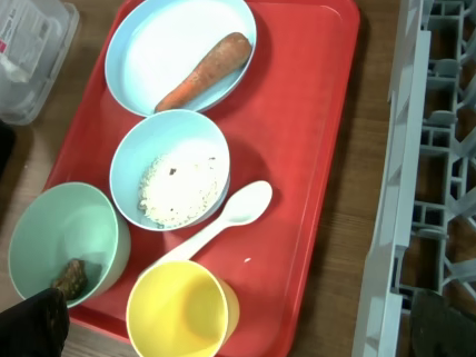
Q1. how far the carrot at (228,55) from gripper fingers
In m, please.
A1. 0.330

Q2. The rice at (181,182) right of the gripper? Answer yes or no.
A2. No.

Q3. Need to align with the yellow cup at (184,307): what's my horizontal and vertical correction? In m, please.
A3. left by 0.050; down by 0.173

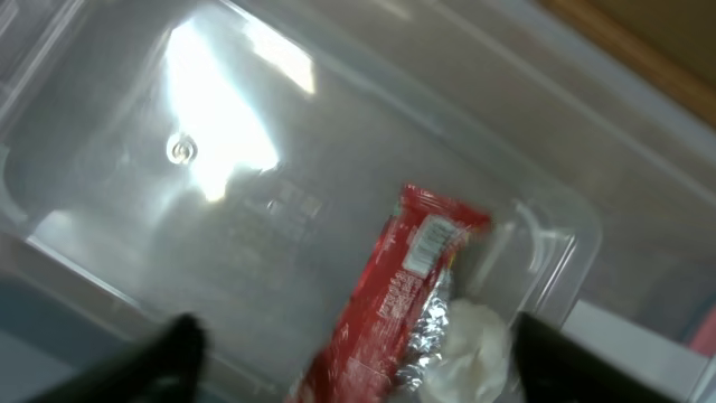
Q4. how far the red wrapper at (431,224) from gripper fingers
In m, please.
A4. 0.099

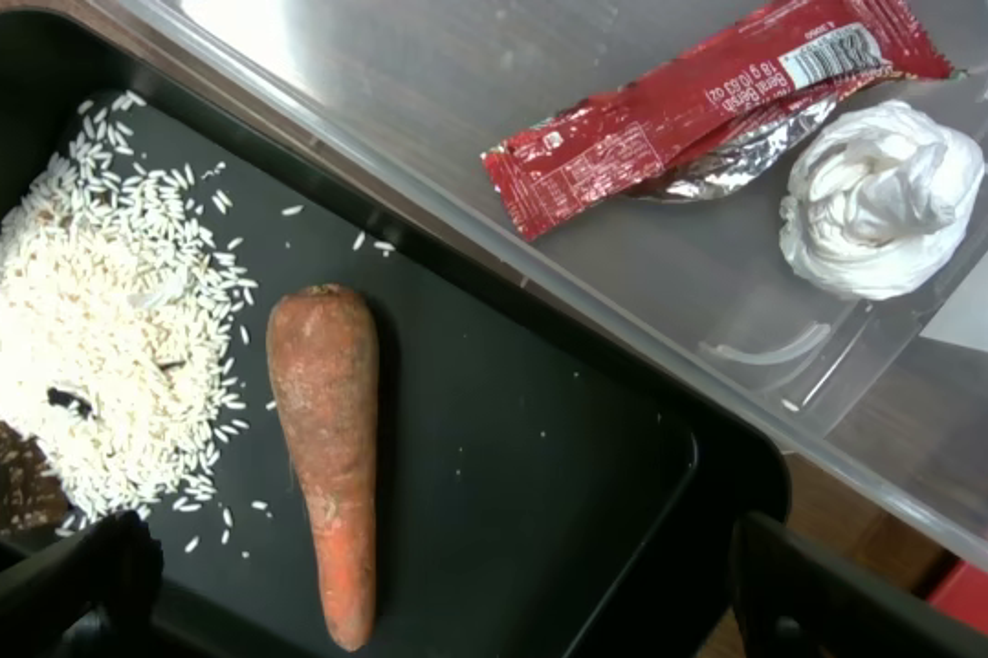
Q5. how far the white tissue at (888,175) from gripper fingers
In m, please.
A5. 0.156

